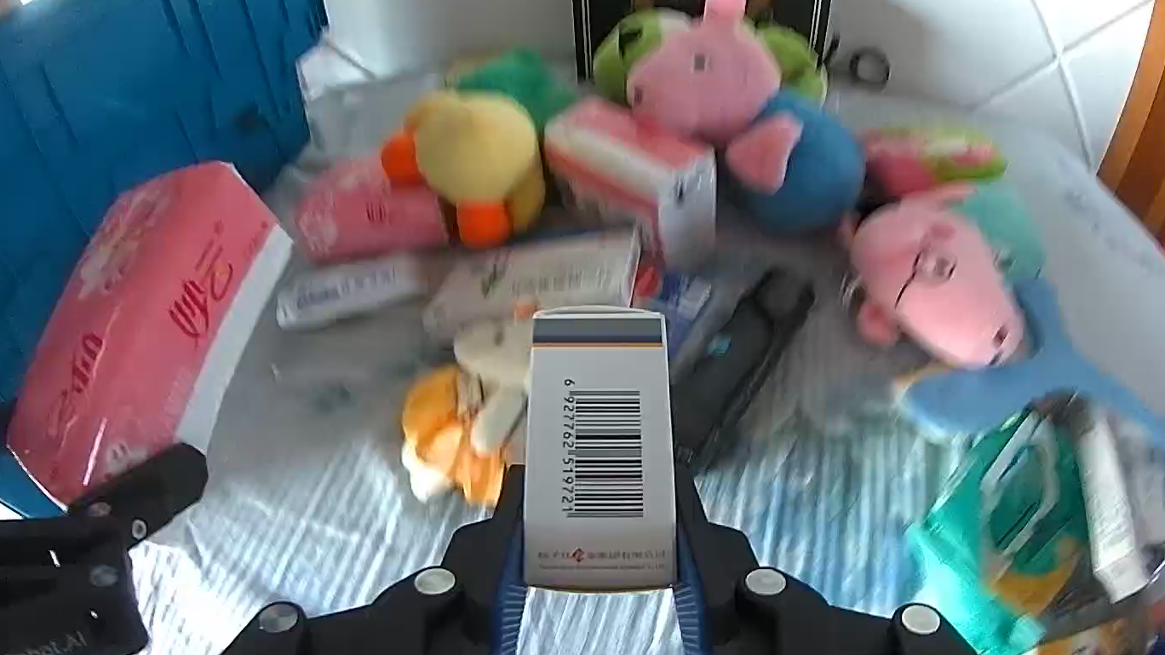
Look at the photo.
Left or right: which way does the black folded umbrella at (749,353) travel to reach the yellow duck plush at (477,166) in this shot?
Left

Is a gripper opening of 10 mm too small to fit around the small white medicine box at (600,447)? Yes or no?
Yes

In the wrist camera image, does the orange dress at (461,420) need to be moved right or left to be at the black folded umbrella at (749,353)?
Right

